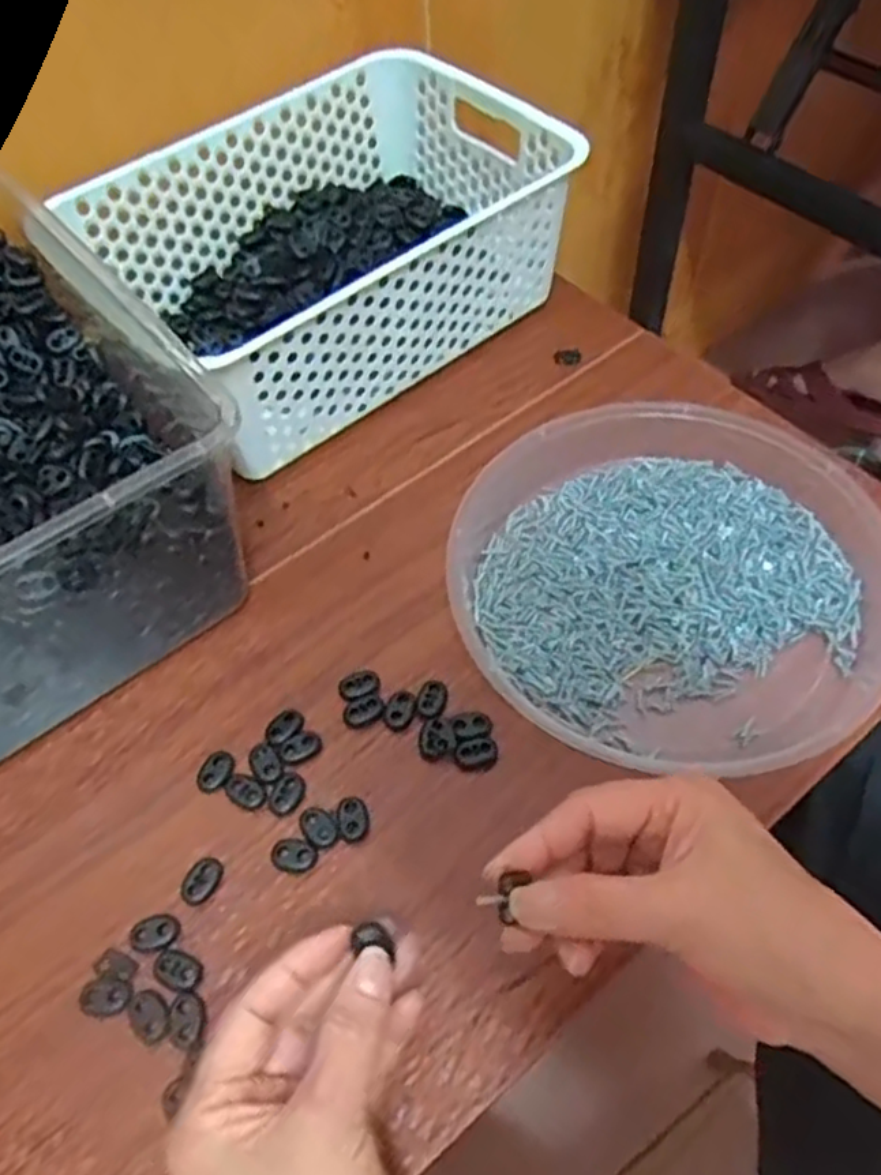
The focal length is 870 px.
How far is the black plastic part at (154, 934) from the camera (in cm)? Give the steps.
Endpoints: (129, 934), (180, 934)
Physical size ~ 2.4 cm
Size in the image = 180 - 129 = 51 px
Depth = focal length * physical size / size in the image = 870 * 2.4 / 51 = 40.9 cm
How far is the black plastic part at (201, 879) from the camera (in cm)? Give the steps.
Endpoints: (218, 859), (185, 903)
Physical size ~ 2.6 cm
Size in the image = sqrt((218 - 185)**2 + (903 - 859)**2) = 55 px
Depth = focal length * physical size / size in the image = 870 * 2.6 / 55 = 41.1 cm
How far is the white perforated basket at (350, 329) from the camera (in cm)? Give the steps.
Endpoints: (196, 367), (578, 129)
Physical size ~ 30.2 cm
Size in the image = sqrt((578 - 196)**2 + (367 - 129)**2) = 450 px
Depth = focal length * physical size / size in the image = 870 * 30.2 / 450 = 58.4 cm
